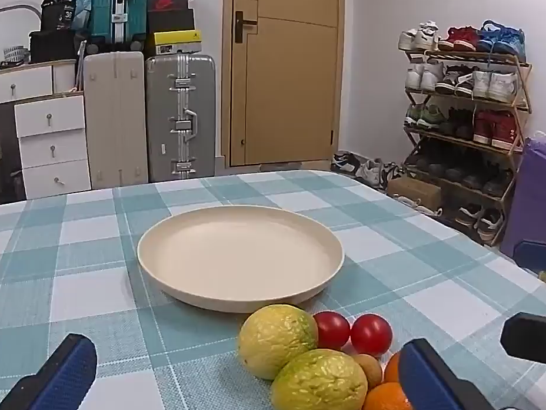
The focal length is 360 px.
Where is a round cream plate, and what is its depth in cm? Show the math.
Pixel: (231, 258)
Opposite edges: (138, 259), (343, 259)
Size in pixels = 343 - 138 = 205 px
Physical size ≈ 21.1 cm
Distance from the camera = focal length · physical size / size in pixels = 360 · 21.1 / 205 = 37.1 cm
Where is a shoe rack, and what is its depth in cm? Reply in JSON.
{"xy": [519, 107], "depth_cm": 134.5}
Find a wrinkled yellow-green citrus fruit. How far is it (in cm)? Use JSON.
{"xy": [319, 392], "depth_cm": 18.4}
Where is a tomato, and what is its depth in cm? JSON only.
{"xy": [372, 336], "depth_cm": 25.6}
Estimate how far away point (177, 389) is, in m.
0.24
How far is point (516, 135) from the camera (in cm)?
137.2
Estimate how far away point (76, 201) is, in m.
0.58
